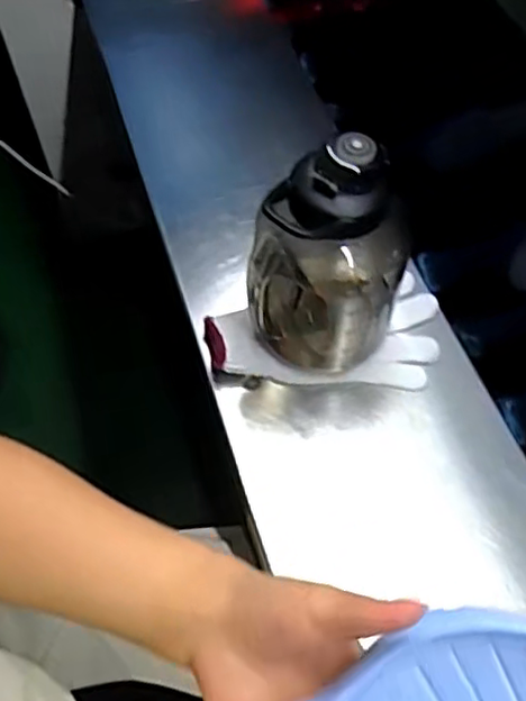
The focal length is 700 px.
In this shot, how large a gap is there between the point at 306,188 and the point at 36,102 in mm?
868

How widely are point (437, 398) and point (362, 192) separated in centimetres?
23.3

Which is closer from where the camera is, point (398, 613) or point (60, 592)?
point (398, 613)

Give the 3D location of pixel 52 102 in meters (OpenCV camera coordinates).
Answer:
(-0.356, -0.425, 1.180)

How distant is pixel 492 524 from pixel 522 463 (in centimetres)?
6.4

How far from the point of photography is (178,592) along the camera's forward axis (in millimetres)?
354

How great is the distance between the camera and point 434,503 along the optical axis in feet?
1.97

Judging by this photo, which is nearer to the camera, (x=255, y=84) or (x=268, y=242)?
(x=268, y=242)

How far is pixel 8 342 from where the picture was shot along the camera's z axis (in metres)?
1.58

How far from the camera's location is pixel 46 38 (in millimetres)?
1071

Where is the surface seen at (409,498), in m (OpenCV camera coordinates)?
(0.128, 0.124, 0.613)

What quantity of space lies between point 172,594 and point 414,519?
0.31m

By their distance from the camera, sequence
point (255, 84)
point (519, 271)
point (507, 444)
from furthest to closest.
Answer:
point (255, 84) > point (519, 271) > point (507, 444)

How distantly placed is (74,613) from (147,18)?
0.85 meters

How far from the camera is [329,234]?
0.49 m

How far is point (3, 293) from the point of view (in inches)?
59.68

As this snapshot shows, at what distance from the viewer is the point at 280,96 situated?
992 mm

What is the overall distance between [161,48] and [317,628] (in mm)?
869

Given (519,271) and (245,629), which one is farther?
(519,271)

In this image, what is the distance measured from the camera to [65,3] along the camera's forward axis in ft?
3.29

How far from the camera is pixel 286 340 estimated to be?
0.64 metres

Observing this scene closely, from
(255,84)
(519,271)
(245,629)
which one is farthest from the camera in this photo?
(255,84)

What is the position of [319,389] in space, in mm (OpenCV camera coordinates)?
(54, 33, 650)
